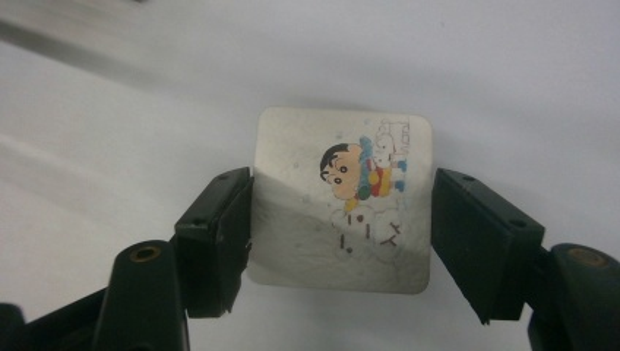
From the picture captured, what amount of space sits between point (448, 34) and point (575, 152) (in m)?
0.082

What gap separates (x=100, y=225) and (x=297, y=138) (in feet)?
0.400

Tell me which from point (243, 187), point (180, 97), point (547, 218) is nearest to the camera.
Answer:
point (243, 187)

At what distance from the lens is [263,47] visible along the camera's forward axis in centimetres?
16.5

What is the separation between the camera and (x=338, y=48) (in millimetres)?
162

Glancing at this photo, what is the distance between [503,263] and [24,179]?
0.207 meters

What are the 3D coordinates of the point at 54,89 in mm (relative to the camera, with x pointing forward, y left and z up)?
(167, 135, 45)

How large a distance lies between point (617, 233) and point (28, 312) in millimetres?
267

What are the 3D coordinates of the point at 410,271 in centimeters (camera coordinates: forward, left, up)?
(8.4, -2.7, -2.5)

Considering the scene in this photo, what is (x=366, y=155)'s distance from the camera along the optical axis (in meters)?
0.087

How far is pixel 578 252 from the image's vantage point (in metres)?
0.064

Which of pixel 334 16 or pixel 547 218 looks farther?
pixel 334 16

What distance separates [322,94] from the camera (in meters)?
0.158

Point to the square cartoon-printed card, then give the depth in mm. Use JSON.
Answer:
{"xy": [341, 199], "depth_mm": 85}

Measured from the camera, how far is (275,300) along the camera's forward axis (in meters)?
0.141

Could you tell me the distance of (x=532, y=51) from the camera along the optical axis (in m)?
0.156

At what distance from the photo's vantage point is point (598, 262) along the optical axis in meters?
0.061

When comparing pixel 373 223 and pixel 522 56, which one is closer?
pixel 373 223
